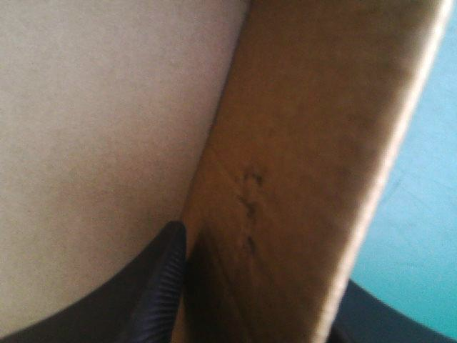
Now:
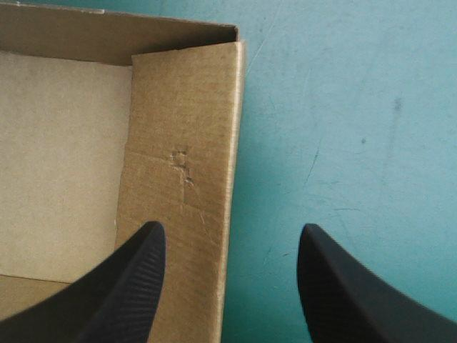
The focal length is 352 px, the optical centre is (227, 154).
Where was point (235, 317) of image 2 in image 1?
out of view
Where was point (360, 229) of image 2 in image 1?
[428, 298]
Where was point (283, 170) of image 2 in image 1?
hidden
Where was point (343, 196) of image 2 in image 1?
[419, 248]
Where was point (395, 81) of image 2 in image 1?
out of view
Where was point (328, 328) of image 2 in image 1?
on the gripper
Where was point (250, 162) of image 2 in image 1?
hidden
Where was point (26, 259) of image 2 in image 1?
out of view
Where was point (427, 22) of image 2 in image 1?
out of view
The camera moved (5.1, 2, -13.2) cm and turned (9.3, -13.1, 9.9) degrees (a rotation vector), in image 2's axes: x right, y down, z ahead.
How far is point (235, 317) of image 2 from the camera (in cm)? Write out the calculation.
Match in image 1: out of view, so can't triangulate
Depth ≈ 28.0 cm
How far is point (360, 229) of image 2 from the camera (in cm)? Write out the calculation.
Match in image 1: (428, 298)
Lens distortion: small
Corrected for the turn = (428, 298) rotated by (-9.3, 13.1, -9.9) degrees = (616, 351)
Parallax in x = 616 - 360 = 256 px
Pixels from centre = 616 - 227 = 389 px
Depth = (focal length · move right - pixels from centre · move ahead) / parallax = (352 · 5.1 - 389 · (-13.2)) / 256 = (1795.2 - (-5134.8)) / 256 = 6930 / 256 = 27.1 cm
